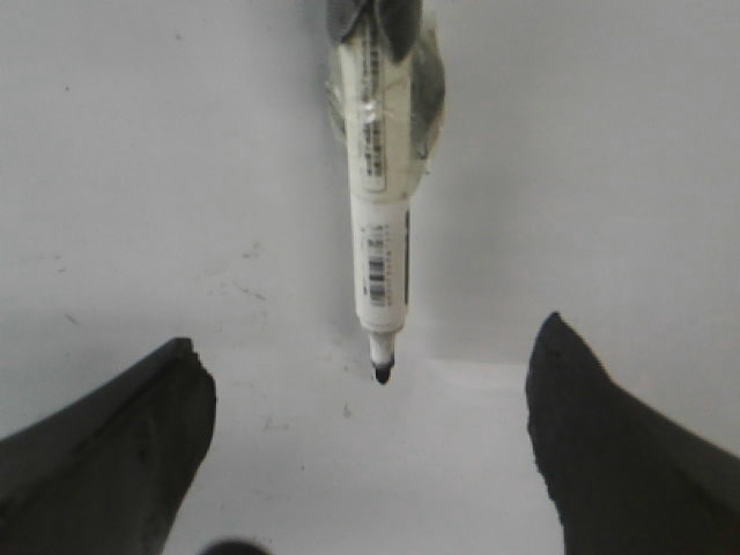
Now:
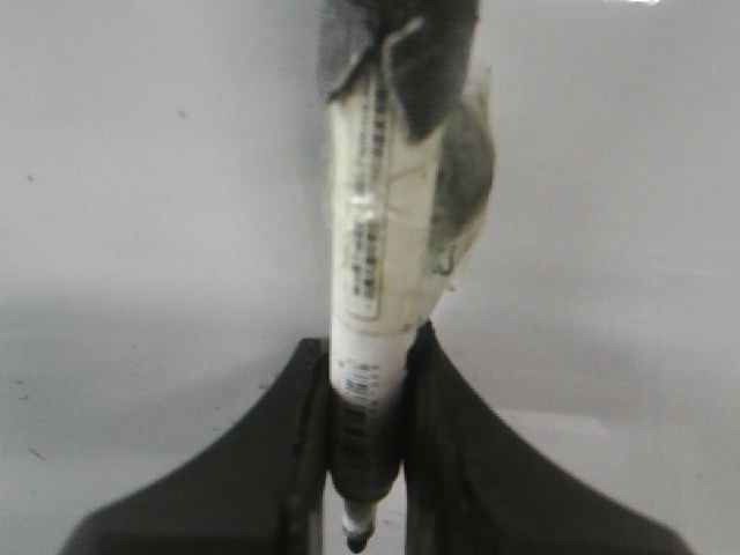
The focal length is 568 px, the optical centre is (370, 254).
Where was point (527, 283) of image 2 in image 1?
[482, 189]
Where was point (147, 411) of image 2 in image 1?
[200, 294]
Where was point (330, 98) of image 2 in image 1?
[341, 41]
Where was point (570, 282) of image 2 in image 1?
[513, 188]
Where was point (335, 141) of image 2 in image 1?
[345, 73]
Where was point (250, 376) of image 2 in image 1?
[278, 265]
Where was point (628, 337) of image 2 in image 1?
[556, 229]
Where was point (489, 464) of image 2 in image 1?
on the gripper
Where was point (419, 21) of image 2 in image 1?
out of view
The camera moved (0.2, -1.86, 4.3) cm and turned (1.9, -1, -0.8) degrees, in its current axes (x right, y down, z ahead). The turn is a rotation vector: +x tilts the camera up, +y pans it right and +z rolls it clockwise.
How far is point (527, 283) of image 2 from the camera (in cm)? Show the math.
In image 1: (482, 189)
Lens distortion: small
Without the rotation = (482, 189) rotated by (-1.9, 1, 0.8) degrees = (493, 209)
Shift in y = 209 - 283 = -74 px
Pixels from centre = 209 - 254 = -45 px
Depth = (focal length * move down - pixels from centre * move ahead) / shift = (568 * (-1.86) - (-45) * 4.3) / (-74) = (-1056.48 - (-193.5)) / (-74) = -862.98 / (-74) = 11.7 cm
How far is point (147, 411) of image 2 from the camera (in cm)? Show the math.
In image 1: (200, 294)
Lens distortion: small
Without the rotation = (200, 294) rotated by (-1.9, 1, 0.8) degrees = (210, 310)
Shift in y = 310 - 411 = -101 px
Pixels from centre = 310 - 254 = 56 px
Depth = (focal length * move down - pixels from centre * move ahead) / shift = (568 * (-1.86) - 56 * 4.3) / (-101) = (-1056.48 - 240.8) / (-101) = -1297.28 / (-101) = 12.8 cm
